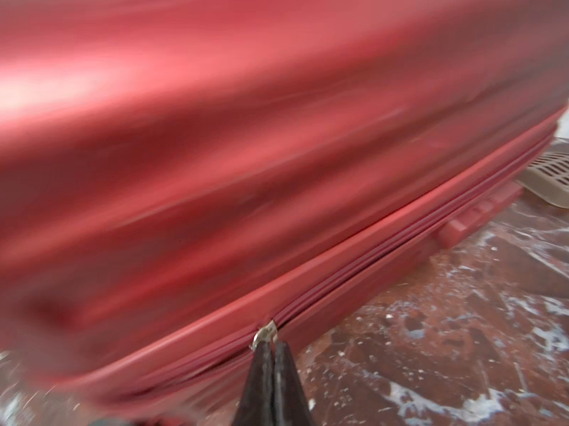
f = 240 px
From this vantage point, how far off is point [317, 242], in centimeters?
It's about 9.1 centimeters away.
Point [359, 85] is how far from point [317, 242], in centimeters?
roughly 5.0 centimeters
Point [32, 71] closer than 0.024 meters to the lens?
no
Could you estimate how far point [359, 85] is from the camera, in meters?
I'd say 0.064 meters.
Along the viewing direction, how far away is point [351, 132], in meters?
0.069 meters, roughly.
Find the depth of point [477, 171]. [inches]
It's roughly 4.9 inches from the lens.
